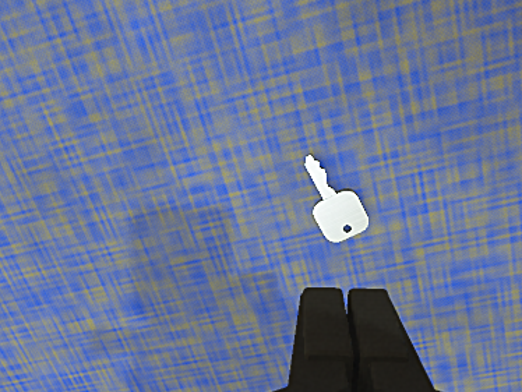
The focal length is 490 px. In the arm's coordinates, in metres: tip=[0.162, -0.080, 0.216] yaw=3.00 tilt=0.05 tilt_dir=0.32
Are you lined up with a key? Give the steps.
Key: pixel (335, 207)
Going straight down, the gripper lands at: (329, 147)
Offset right in the picture ≈ 0.004 m
Offset up in the picture ≈ -0.027 m
Picture right, in the arm's axes = (cos(yaw), sin(yaw)) = (cos(3.00), sin(3.00)) = (-0.990, 0.141)
Picture up, in the arm's axes = (-sin(yaw), cos(yaw)) = (-0.141, -0.990)
Move = offset right · picture right + offset up · picture up = 0.004 · (-0.990, 0.141) + (-0.027) · (-0.141, -0.990) = (0.000, 0.027) m
Target = tip + move = (0.162, -0.080) + (0.000, 0.027) = (0.162, -0.053) m
Length of the move = √(0.000² + 0.027²) = 0.027 m
Lined up (within 0.02 m)? 0.027 ≥ 0.02, so no
